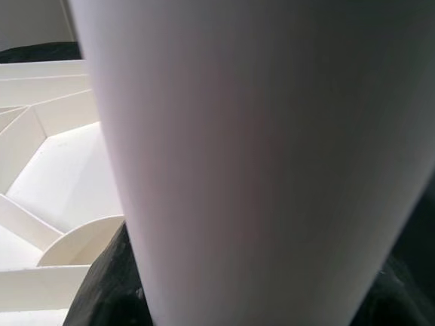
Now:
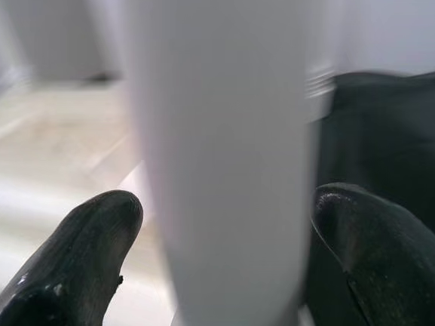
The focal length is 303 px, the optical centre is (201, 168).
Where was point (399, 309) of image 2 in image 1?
on the gripper
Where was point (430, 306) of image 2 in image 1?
on the gripper
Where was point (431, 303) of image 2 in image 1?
on the gripper
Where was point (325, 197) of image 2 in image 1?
moved
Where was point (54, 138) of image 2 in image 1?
out of view
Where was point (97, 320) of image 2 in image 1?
on the gripper
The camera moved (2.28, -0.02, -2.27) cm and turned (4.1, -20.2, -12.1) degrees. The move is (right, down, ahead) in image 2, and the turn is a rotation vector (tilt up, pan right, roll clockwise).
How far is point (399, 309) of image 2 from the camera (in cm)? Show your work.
Match in image 1: it moves with the camera, so can't triangulate
Depth ≈ 5.8 cm
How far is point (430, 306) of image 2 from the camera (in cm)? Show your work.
Match in image 1: it moves with the camera, so can't triangulate
Depth ≈ 5.4 cm
